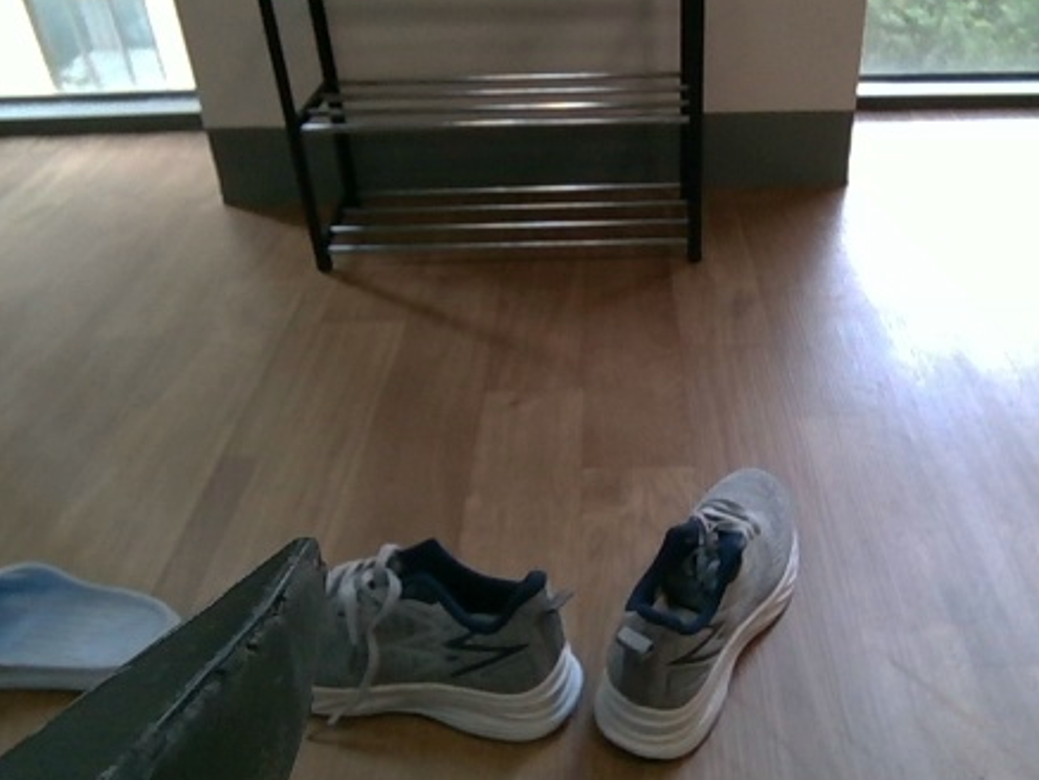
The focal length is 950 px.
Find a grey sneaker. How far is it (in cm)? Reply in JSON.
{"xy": [719, 581], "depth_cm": 64.3}
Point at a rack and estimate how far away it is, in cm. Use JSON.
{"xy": [517, 212], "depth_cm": 137.0}
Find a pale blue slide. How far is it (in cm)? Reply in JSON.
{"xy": [27, 624], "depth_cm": 70.3}
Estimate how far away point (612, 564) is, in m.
0.791
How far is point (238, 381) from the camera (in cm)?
101.9
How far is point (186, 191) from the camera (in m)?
1.474
